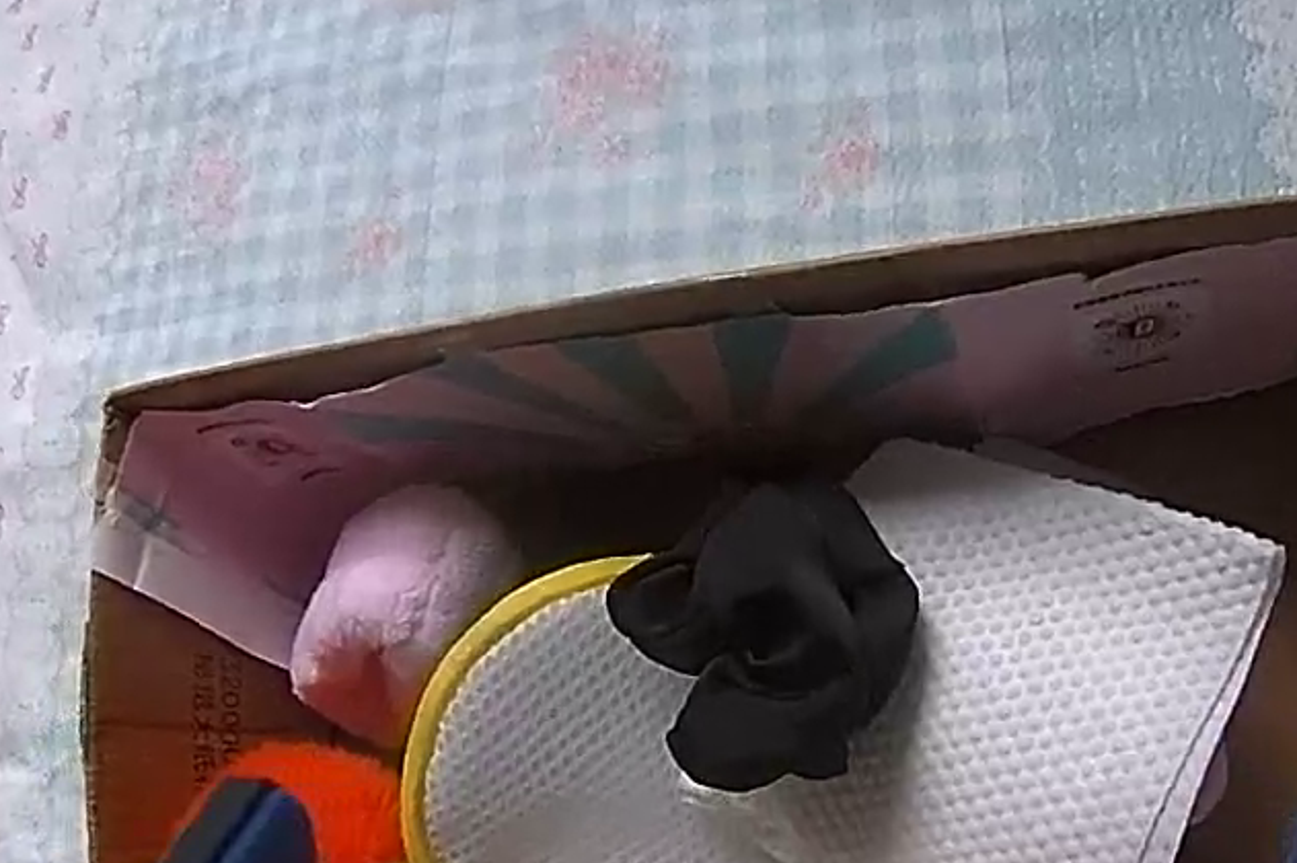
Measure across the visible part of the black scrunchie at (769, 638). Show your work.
Actual size ~ 5.3 cm
Edge pixels: (685, 705), (897, 559)
Size in pixels = sqrt((897 - 685)**2 + (705 - 559)**2) = 257 px
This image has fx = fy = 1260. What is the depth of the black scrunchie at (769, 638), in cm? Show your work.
Distance from the camera = focal length * actual size / size in pixels = 1260 * 5.3 / 257 = 26.0 cm
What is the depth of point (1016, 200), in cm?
34.2
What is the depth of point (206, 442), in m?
0.314
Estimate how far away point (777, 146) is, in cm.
36.8
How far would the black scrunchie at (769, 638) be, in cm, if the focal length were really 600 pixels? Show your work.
Distance from the camera = focal length * actual size / size in pixels = 600 * 5.3 / 257 = 12.4 cm
